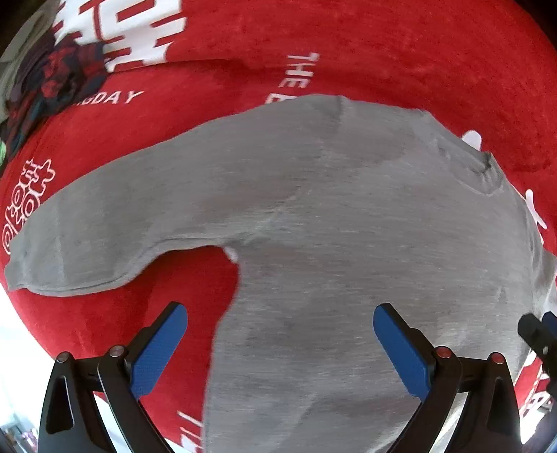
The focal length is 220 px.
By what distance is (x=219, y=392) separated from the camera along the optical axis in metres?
0.116

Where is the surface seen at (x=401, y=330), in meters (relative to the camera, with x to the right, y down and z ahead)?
(0.051, 0.042, 0.075)

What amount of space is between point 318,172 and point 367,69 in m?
0.144

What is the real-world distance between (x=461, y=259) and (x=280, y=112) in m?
0.193

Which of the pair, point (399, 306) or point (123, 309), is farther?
point (123, 309)

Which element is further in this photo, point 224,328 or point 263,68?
point 263,68

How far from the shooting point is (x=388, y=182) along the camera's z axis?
5.95 inches

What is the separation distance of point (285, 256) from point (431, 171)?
0.493 ft

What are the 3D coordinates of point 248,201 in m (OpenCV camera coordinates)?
(-0.020, -0.017, 0.145)

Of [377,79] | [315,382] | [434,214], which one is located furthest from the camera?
[377,79]

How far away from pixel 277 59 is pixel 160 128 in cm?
15.2

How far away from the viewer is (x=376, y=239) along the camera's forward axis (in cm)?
13.8

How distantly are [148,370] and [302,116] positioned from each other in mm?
194

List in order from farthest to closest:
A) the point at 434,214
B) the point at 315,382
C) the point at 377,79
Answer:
the point at 377,79
the point at 434,214
the point at 315,382

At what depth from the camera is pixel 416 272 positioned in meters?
0.129

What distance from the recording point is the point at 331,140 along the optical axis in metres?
0.162

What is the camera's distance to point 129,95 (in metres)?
0.215

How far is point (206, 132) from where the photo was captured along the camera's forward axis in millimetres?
179

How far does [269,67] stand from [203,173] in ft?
0.518

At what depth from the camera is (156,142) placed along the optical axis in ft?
0.689

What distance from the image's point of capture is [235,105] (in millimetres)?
216

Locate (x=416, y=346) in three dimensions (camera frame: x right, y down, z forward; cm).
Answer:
(5.2, 4.4, 6.3)

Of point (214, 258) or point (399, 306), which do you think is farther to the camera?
point (214, 258)
